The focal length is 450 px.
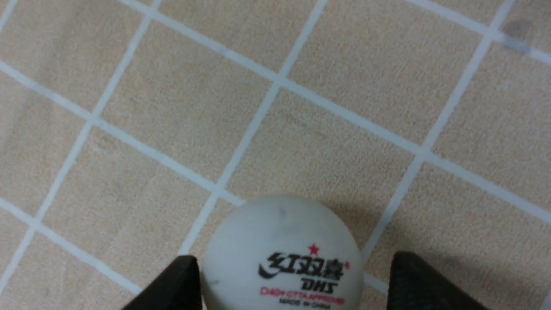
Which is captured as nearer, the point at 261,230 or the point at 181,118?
the point at 261,230

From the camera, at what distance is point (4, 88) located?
0.503 feet

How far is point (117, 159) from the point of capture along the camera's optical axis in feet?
0.473

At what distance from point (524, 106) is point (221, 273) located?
0.317ft

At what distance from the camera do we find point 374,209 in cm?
13.0

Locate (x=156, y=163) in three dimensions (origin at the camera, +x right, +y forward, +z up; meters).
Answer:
(-0.038, 0.142, -0.003)

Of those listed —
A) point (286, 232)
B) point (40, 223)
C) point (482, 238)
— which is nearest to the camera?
point (286, 232)

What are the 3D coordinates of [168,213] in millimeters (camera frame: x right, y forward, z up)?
(-34, 140, -18)

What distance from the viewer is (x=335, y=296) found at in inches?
3.61

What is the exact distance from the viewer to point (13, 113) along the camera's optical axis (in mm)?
152

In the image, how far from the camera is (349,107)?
135 mm

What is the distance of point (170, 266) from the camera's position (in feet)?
0.348

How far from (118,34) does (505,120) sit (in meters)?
0.123

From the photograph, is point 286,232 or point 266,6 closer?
point 286,232

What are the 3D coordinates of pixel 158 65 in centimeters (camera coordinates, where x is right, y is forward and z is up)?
(-3.8, 14.6, 2.9)

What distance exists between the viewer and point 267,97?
139 millimetres

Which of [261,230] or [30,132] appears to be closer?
[261,230]

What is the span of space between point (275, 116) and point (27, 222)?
3.48 inches

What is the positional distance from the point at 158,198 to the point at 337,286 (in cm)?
7.1

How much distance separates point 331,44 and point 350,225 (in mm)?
55

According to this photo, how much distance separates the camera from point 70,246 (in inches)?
5.64

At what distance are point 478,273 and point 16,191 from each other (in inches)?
5.74

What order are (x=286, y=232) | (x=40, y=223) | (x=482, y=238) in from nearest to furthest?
1. (x=286, y=232)
2. (x=482, y=238)
3. (x=40, y=223)
